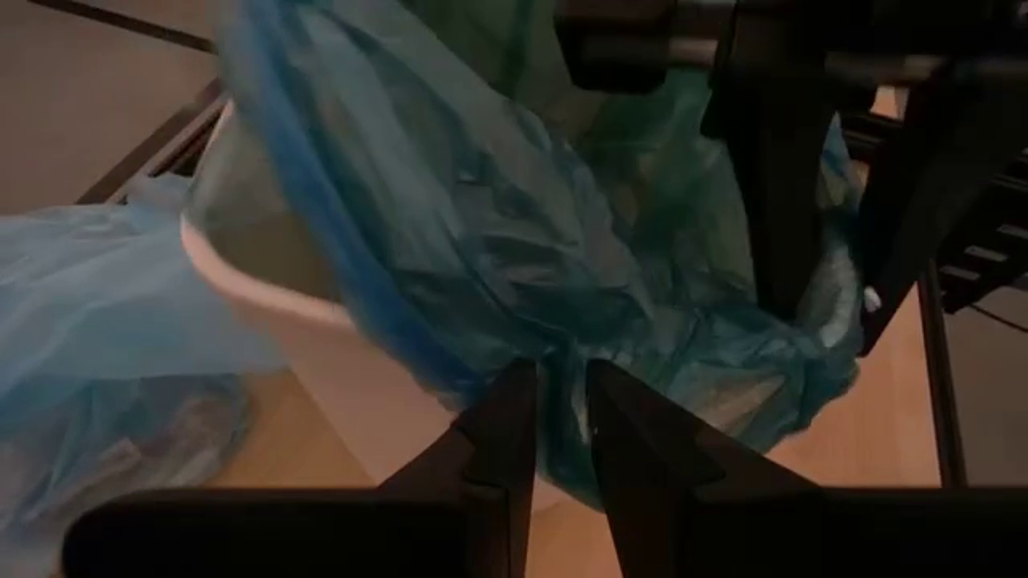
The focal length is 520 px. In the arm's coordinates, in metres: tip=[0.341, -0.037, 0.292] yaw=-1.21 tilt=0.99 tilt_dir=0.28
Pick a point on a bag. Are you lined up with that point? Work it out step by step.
Bag: pixel (126, 345)
Spot straight below the gripper: below the image
Offset right in the image ≈ -0.208 m
Offset up in the image ≈ 0.095 m
Image right, in the arm's axes = (cos(yaw), sin(yaw)) = (cos(-1.21), sin(-1.21)) = (0.353, -0.936)
Image up, in the arm's axes = (-sin(yaw), cos(yaw)) = (0.936, 0.353)
Move = offset right × image right + offset up × image up = -0.208 × (0.353, -0.936) + 0.095 × (0.936, 0.353) = (0.015, 0.228) m
Target = tip + move = (0.341, -0.037) + (0.015, 0.228) = (0.356, 0.191) m
Length of the move = √(0.015² + 0.228²) = 0.228 m
Lined up (within 0.02 m)? 0.228 ≥ 0.02, so no
